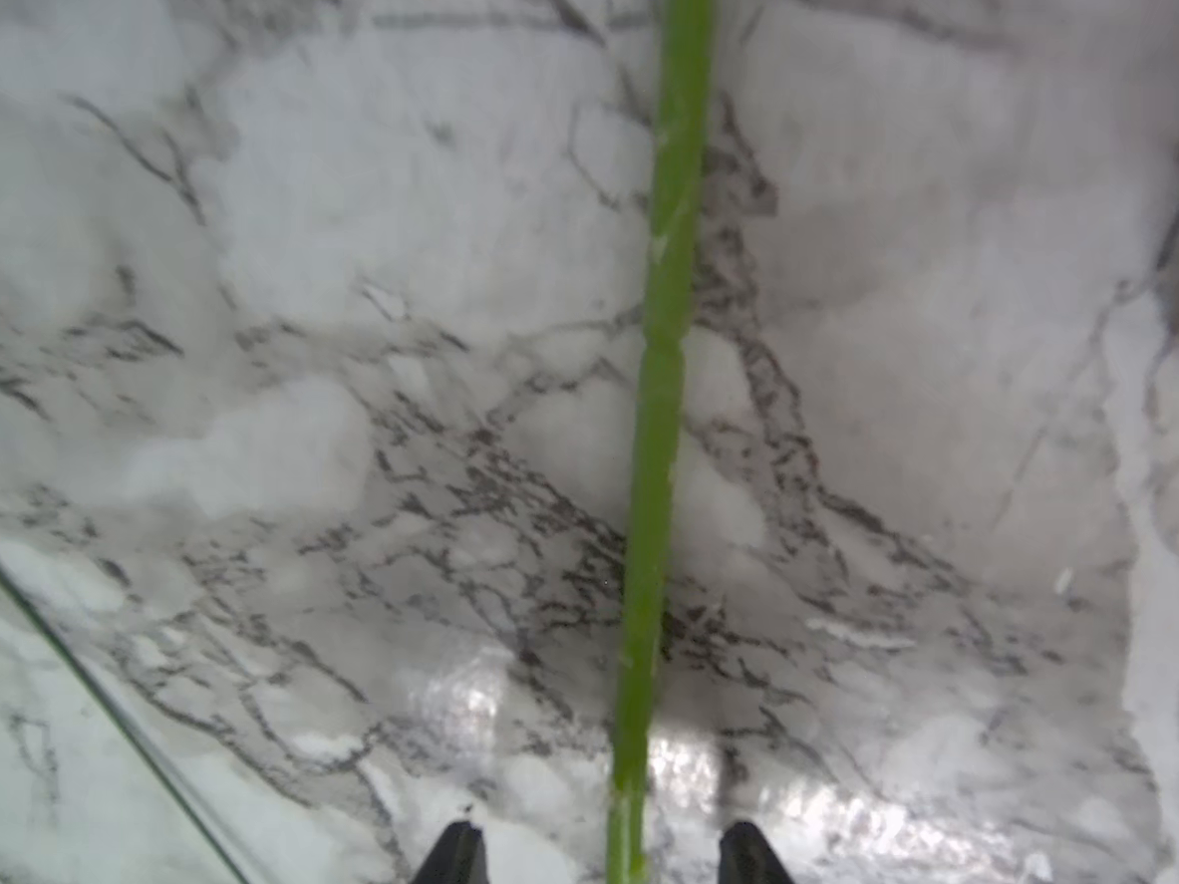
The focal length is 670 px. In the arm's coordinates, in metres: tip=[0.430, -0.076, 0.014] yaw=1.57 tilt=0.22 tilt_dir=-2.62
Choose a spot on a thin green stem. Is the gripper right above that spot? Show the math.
Thin green stem: pixel (171, 780)
Spot straight below the gripper: (593, 818)
Offset right in the picture ≈ -0.071 m
Offset up in the picture ≈ -0.002 m
Picture right, in the arm's axes = (cos(yaw), sin(yaw)) = (cos(1.57), sin(1.57)) = (0.001, 1.000)
Picture up, in the arm's axes = (-sin(yaw), cos(yaw)) = (-1.000, 0.001)
Move = offset right × picture right + offset up × picture up = -0.071 × (0.001, 1.000) + (-0.002) × (-1.000, 0.001) = (0.002, -0.071) m
Goal = tip + move = (0.430, -0.076) + (0.002, -0.071) = (0.432, -0.147) m
Distance to move = √(0.002² + (-0.071)²) = 0.071 m
Lined up (within 0.02 m)? 0.071 ≥ 0.02, so no
